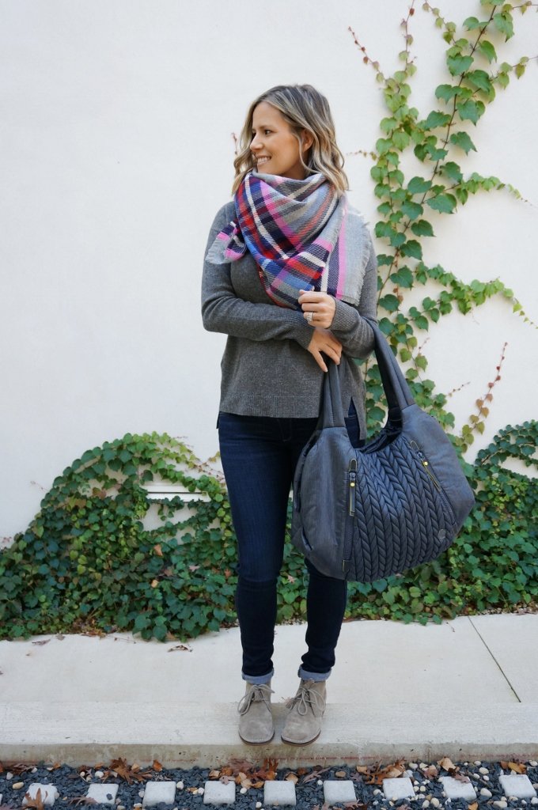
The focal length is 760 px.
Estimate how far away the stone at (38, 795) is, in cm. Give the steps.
Edges: (23, 797), (58, 797)
True size ~ 8.6 cm
Size in pixels = 58 - 23 = 35 px
Depth = focal length * true size / size in pixels = 760 * 8.6 / 35 = 186.7 cm
